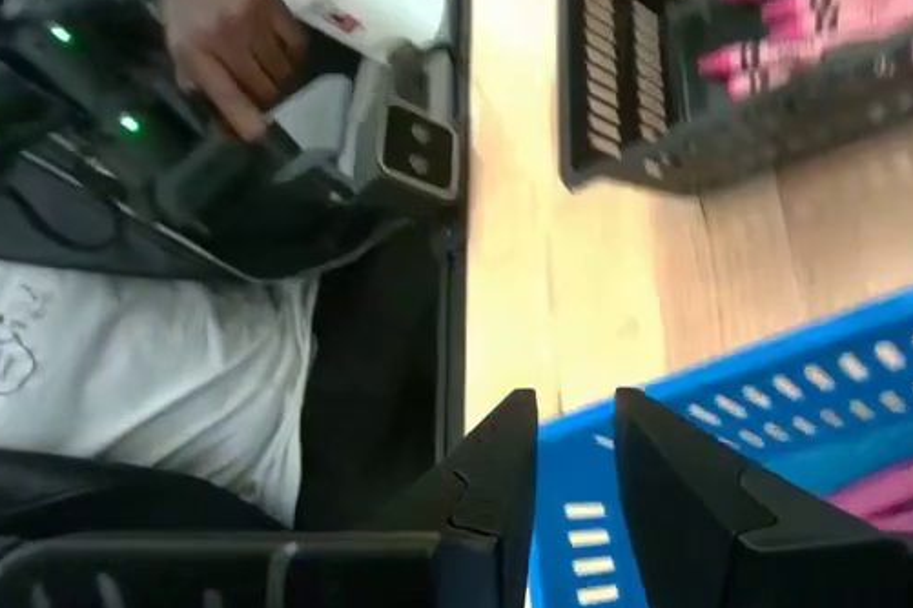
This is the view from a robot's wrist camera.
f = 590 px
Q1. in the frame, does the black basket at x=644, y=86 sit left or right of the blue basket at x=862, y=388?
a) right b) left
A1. b

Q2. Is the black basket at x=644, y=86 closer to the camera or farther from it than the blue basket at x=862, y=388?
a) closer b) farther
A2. b

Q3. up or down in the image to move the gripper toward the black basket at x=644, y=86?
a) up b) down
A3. a

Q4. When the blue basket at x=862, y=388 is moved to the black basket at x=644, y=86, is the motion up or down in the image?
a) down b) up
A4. b

